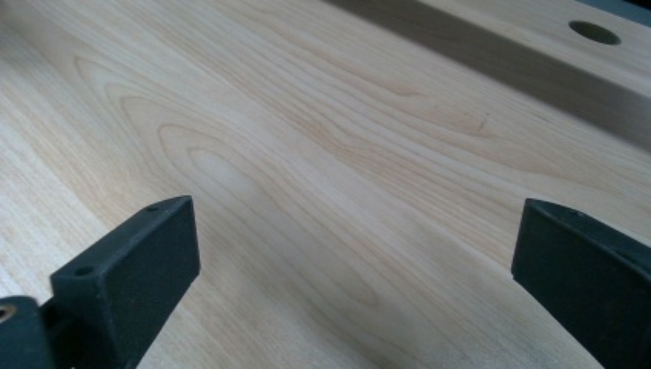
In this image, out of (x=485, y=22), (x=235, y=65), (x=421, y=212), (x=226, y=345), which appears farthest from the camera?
(x=485, y=22)

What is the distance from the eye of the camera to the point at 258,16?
305 millimetres

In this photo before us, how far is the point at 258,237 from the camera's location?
15.9cm

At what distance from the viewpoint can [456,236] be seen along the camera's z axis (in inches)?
7.00

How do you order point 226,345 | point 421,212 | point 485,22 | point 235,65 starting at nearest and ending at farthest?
1. point 226,345
2. point 421,212
3. point 235,65
4. point 485,22

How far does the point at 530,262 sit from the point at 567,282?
0.012 metres

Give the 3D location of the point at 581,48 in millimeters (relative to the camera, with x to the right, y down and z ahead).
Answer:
(282, -151, 363)

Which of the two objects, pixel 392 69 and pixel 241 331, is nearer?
pixel 241 331

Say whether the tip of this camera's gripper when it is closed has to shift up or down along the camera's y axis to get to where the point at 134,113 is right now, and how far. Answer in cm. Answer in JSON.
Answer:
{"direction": "up", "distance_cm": 5.2}

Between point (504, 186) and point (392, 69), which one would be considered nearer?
point (504, 186)

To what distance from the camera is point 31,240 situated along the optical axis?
0.145m

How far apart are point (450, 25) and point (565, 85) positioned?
0.417 feet

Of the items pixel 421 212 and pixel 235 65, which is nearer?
pixel 421 212

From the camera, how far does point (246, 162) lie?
0.189 metres

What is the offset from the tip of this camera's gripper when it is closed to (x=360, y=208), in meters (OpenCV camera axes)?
(0.010, 0.004, 0.067)

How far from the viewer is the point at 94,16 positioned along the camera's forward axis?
10.30 inches

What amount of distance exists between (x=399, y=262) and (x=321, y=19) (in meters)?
0.256

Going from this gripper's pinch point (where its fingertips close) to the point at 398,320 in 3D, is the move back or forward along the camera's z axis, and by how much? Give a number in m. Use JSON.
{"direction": "forward", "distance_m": 0.031}

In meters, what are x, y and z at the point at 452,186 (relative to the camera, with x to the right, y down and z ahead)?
(0.077, 0.001, 0.200)

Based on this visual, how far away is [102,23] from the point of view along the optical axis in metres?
0.257

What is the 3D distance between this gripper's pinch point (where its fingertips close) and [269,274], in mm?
58

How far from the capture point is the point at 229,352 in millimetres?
127

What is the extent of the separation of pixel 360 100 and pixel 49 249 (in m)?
0.198

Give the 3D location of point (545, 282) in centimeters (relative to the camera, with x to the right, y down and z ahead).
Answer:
(5.9, 2.6, 8.8)

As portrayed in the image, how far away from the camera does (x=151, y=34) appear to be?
0.255 m

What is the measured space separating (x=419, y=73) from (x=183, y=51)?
0.189 metres

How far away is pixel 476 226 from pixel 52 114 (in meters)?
0.248
